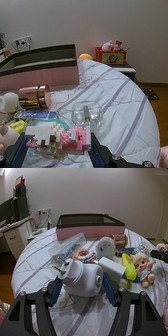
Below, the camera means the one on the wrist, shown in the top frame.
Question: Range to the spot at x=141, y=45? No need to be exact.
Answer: approx. 1.40 metres

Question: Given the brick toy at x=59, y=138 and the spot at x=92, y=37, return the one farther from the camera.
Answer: the spot at x=92, y=37

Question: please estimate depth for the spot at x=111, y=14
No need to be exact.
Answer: approx. 1.21 metres

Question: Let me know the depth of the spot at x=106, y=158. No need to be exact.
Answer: approx. 0.07 metres

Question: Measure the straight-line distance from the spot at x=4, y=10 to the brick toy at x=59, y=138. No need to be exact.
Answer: approx. 1.65 metres

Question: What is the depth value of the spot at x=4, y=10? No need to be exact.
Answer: approx. 1.03 metres

